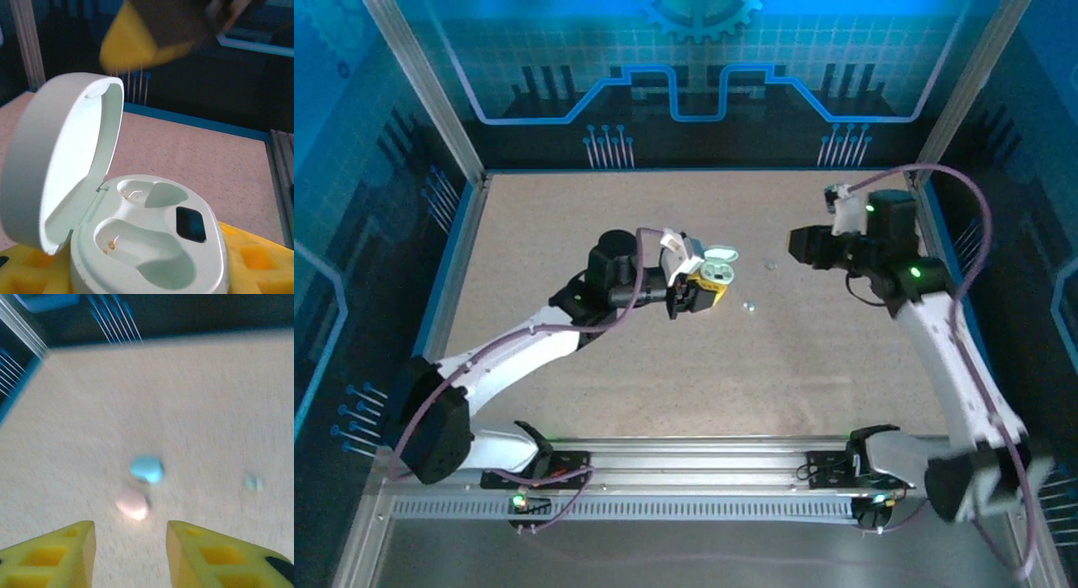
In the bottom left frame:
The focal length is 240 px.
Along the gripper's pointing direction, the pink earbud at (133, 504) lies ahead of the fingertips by 24.0cm.
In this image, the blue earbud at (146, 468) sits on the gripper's right.
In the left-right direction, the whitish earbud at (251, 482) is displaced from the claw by 18.2cm to the right.
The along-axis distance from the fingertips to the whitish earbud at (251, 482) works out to 22.3cm.
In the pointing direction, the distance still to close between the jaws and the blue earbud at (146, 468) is 28.5cm.
